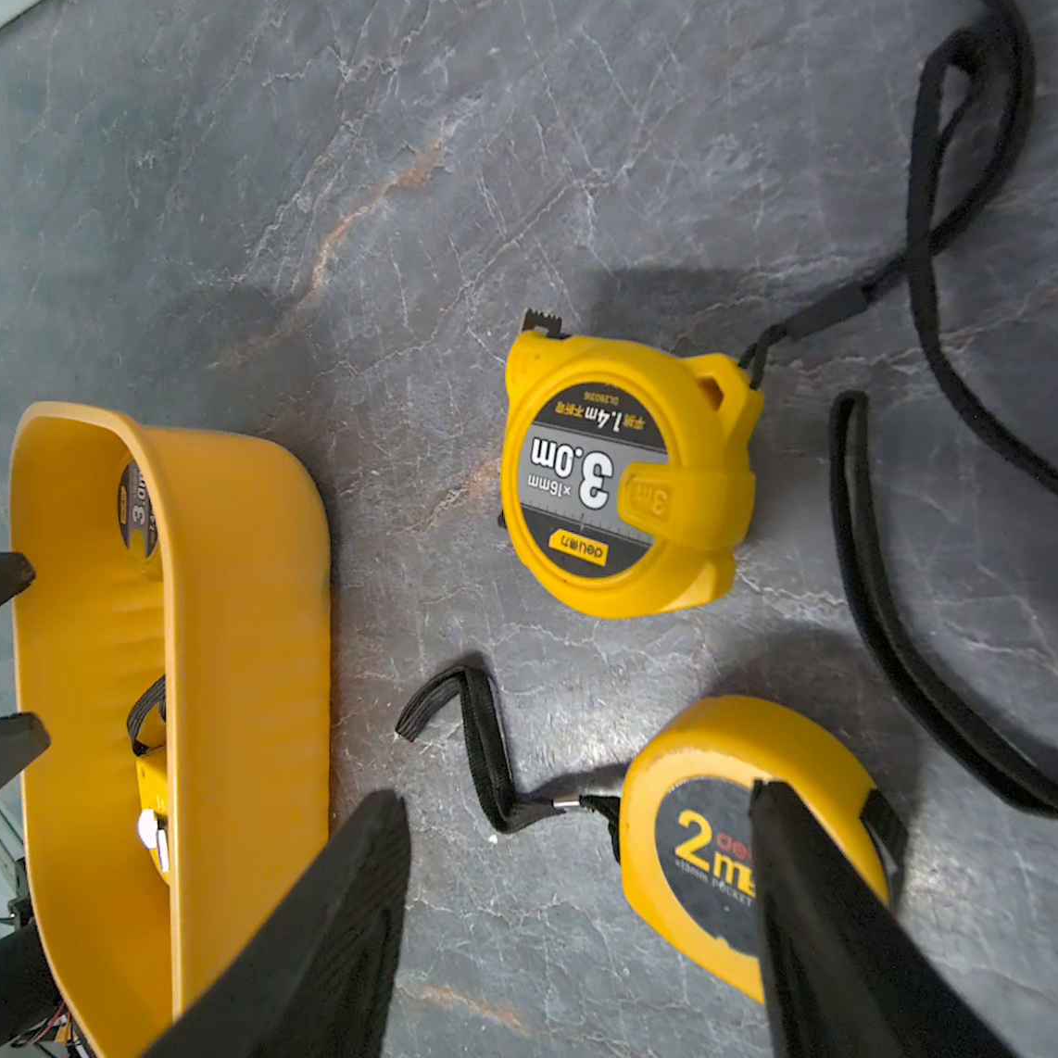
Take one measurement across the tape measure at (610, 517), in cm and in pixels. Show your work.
Real size ≈ 5.6 cm
Endpoints: (589, 613), (650, 347)
Size in the image = √((650 − 589)² + (613 − 347)²) = 273 px
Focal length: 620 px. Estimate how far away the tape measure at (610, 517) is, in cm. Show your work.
Depth = focal length × real size / size in the image = 620 × 5.6 / 273 = 12.7 cm
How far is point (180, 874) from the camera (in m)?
0.198
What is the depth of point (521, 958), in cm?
20.3
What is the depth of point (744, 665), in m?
0.154
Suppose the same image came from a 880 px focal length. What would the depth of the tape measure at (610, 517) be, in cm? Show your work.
Depth = focal length × real size / size in the image = 880 × 5.6 / 273 = 18.1 cm
